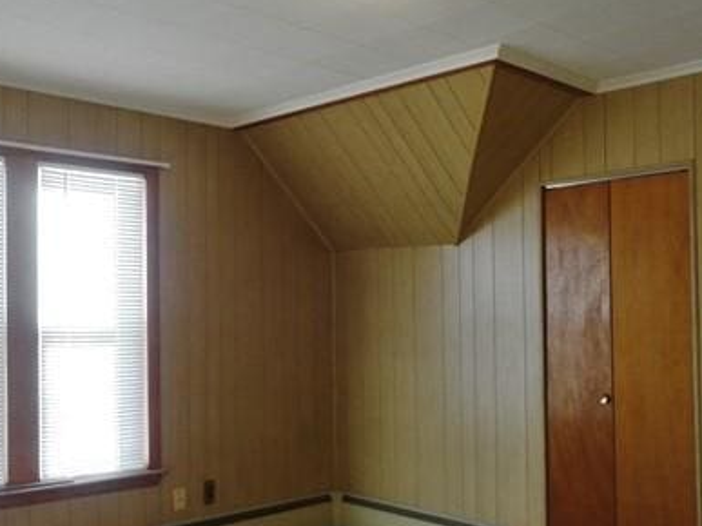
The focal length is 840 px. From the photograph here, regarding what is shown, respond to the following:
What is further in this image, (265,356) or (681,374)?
(265,356)

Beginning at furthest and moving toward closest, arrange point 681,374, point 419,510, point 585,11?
point 419,510 > point 681,374 > point 585,11

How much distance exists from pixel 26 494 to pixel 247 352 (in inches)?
57.3

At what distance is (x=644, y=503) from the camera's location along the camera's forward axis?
3.80m

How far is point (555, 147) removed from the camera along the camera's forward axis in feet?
13.7

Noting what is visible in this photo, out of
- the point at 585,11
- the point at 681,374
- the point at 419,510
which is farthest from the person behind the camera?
the point at 419,510

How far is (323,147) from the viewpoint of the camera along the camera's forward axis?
4462 mm

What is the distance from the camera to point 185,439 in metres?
4.36

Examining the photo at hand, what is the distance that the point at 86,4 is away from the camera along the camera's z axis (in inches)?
115

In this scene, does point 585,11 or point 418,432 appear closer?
point 585,11

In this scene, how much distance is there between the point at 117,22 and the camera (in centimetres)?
310

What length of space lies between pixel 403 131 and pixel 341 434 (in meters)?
2.01

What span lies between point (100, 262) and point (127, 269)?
16 centimetres

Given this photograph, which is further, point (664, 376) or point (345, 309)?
point (345, 309)

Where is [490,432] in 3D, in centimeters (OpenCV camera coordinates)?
(72, 88, 438)

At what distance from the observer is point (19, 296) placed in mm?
3747

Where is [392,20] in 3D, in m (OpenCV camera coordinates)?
(0.15, -0.89, 3.18)

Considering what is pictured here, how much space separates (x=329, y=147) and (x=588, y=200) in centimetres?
132

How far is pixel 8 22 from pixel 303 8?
1.10 m

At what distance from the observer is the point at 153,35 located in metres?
3.25

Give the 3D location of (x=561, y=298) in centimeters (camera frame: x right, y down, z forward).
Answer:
(101, 17, 412)

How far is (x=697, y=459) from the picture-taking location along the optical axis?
365 cm

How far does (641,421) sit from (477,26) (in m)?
1.88
